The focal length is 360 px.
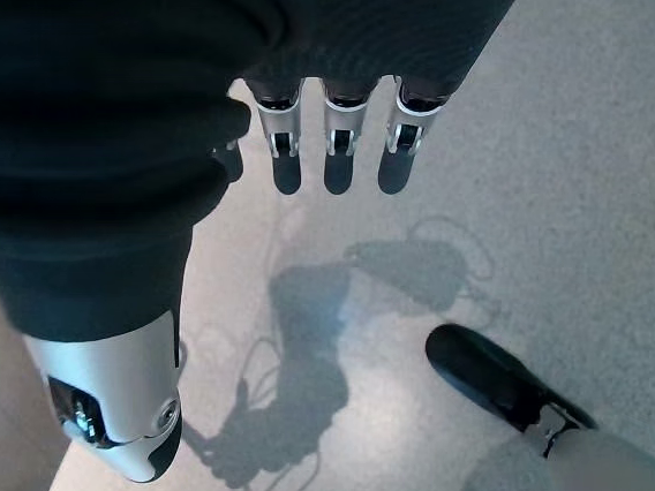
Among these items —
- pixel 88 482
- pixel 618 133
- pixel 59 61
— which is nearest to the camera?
pixel 59 61

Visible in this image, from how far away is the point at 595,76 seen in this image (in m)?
0.482

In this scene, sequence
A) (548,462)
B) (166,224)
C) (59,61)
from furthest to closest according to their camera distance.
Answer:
(548,462), (166,224), (59,61)

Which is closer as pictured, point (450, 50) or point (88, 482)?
point (450, 50)

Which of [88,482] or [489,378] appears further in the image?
[88,482]

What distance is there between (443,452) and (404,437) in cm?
4.7

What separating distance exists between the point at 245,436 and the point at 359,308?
24.6 cm

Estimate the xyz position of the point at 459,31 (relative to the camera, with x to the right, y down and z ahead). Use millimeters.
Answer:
(27, -44, 81)

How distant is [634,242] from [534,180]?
0.126m

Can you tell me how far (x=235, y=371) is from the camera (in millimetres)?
520

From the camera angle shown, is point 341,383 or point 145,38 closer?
point 145,38

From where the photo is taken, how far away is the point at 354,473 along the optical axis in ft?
1.502

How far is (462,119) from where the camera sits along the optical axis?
50.1 centimetres

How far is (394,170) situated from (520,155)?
37.4 centimetres

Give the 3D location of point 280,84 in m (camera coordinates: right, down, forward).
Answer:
(-0.014, -0.048, 0.113)

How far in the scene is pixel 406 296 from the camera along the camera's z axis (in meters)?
0.483

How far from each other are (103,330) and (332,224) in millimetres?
450

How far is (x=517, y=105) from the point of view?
494mm

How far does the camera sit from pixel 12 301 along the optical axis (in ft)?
0.213

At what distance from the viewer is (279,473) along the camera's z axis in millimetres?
479

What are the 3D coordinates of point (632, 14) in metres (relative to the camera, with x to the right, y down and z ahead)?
(0.372, -0.282, 0.485)

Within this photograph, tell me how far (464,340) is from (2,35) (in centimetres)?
46.8

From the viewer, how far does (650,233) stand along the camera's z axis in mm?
441
